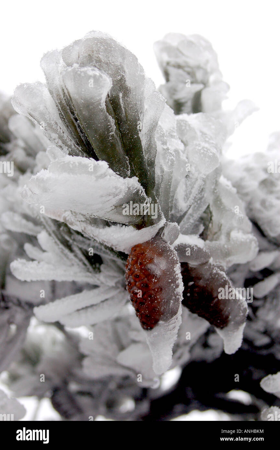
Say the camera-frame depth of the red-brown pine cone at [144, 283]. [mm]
249 millimetres

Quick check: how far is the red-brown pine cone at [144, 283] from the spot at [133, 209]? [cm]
4.0 centimetres

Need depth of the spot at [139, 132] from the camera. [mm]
242 millimetres

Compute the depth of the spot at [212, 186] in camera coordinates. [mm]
325 millimetres

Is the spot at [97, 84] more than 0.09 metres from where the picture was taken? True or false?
True

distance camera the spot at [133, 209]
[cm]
24.7 centimetres

